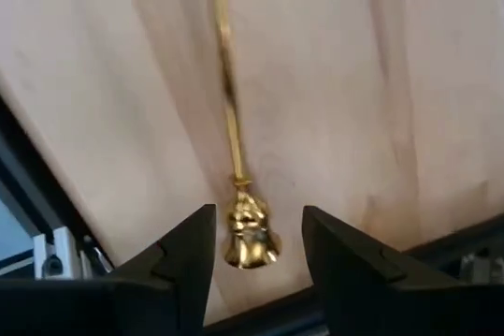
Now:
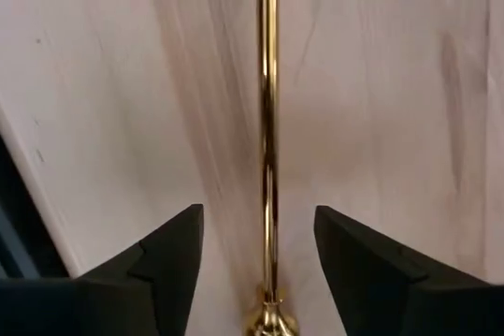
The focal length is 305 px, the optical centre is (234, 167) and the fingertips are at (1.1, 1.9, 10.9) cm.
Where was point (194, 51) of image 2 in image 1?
out of view
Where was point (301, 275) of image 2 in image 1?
[266, 170]
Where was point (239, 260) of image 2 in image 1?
[213, 167]
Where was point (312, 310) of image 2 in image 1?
[279, 200]
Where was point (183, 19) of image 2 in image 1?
out of view
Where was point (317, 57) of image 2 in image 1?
out of view
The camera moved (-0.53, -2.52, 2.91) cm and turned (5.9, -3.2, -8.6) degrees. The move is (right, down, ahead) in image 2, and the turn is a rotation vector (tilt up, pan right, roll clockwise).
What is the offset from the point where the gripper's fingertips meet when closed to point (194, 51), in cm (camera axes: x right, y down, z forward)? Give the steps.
Match in image 1: out of view, so can't triangulate
Depth ~ 10.8 cm
Right of the camera = (x - centre x) * depth / focal length = (194 - 234) * 10.8 / 305 = -1.4 cm
Down from the camera = (y - centre y) * depth / focal length = (51 - 167) * 10.8 / 305 = -4.1 cm
From the fingertips = (right, down, depth) - fingertips = (-1.4, -4.1, 10.8) - (1.1, 1.9, 10.9) = (-2.5, -6.0, -0.1) cm
Would closing now pinch that exact spot? no
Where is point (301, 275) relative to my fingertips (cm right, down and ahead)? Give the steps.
Match in image 1: (266, 170)
Lens distortion: small
Without the rotation = (266, 170) rotated by (-5.9, 3.2, 8.6) degrees = (280, 208)
Shift in y = 208 - 275 = -67 px
Pixels from centre = 208 - 167 = 41 px
Depth = (focal length * move down - pixels from centre * move ahead) / shift = (305 * (-2.52) - 41 * 2.91) / (-67) = (-768.6 - 119.31) / (-67) = -887.91 / (-67) = 13.3 cm
Right of the camera = (x - centre x) * depth / focal length = (301 - 234) * 13.3 / 305 = 2.9 cm
Down from the camera = (y - centre y) * depth / focal length = (275 - 167) * 13.3 / 305 = 4.7 cm
From the fingertips = (right, down, depth) - fingertips = (2.9, 4.7, 13.3) - (1.1, 1.9, 10.9) = (1.8, 2.8, 2.4) cm
Would closing now pinch that exact spot? no
